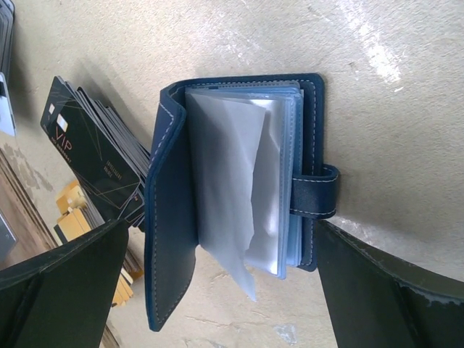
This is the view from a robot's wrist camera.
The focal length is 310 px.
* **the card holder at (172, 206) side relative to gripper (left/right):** left
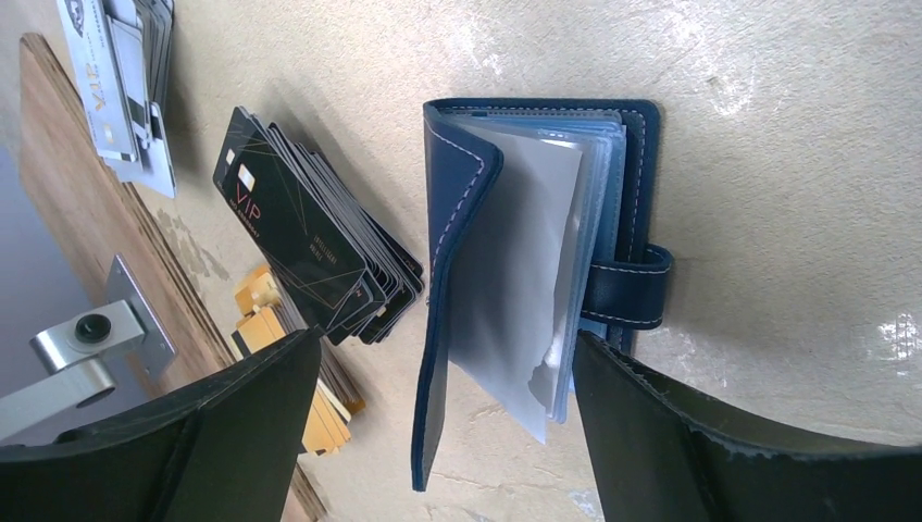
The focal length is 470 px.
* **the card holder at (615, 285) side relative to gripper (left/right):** right
